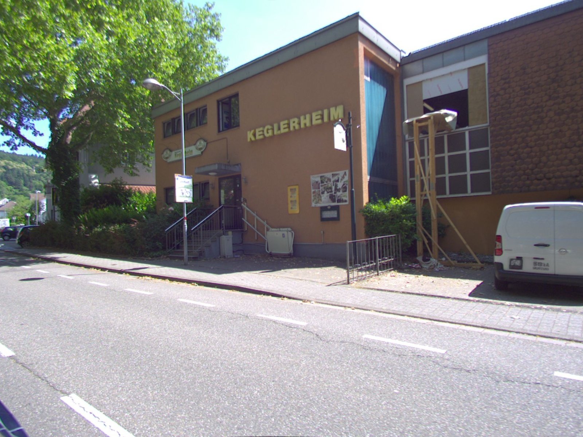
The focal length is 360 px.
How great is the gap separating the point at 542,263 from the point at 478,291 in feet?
4.61

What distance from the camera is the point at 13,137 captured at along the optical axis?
20.3 meters

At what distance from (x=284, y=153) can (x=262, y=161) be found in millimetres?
1150

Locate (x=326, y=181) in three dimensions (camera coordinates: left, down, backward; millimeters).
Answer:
(-1178, -1205, -12326)

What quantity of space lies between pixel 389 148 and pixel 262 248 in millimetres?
6213

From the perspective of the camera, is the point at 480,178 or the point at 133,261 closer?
the point at 480,178

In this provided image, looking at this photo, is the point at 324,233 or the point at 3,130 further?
the point at 3,130

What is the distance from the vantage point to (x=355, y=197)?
11.6 meters

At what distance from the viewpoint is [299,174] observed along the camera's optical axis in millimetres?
13036

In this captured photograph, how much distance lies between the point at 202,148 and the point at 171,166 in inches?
107

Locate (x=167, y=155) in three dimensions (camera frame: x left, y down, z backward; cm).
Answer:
(633, -312, -1831)

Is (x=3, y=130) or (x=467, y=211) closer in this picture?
(x=467, y=211)

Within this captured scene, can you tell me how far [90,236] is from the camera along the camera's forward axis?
1721cm

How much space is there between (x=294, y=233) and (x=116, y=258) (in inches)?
305

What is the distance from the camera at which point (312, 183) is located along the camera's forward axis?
1273 cm

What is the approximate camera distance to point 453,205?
13282 millimetres

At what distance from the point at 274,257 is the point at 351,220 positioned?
10.8 ft

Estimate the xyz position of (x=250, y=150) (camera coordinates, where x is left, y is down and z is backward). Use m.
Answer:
(1.67, -2.68, -14.65)

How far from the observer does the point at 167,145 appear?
18.4 m

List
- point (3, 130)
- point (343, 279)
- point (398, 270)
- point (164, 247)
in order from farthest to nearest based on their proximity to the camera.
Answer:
point (3, 130)
point (164, 247)
point (398, 270)
point (343, 279)

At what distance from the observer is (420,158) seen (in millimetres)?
13697

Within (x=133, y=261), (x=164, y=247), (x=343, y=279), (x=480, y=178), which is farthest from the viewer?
(x=164, y=247)

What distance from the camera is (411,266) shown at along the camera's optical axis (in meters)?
11.2
